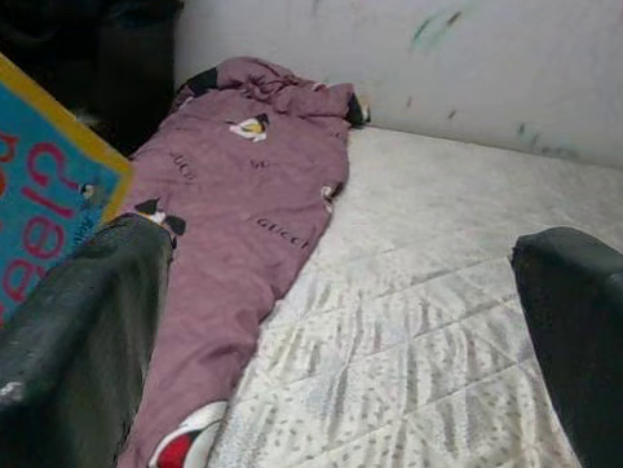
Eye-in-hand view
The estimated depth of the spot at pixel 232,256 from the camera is 0.778 metres.
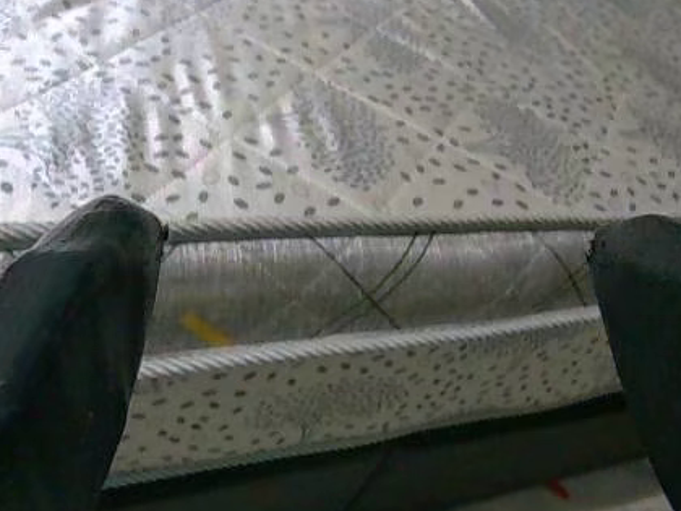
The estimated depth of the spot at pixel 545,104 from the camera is 0.520 metres.
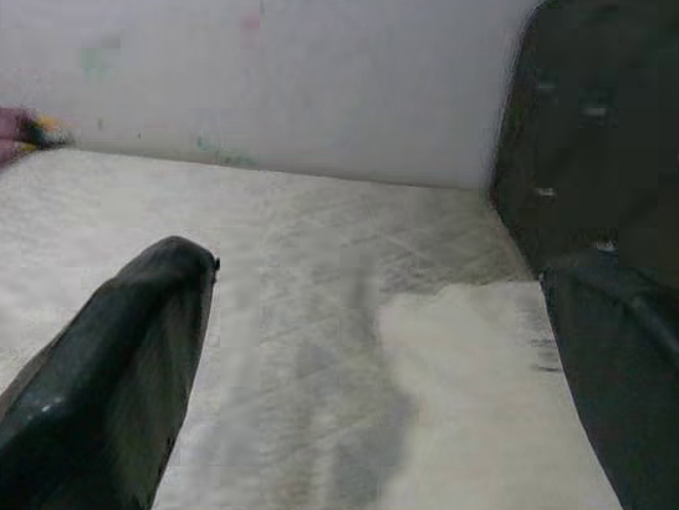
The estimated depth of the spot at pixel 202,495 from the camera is 0.540 metres.
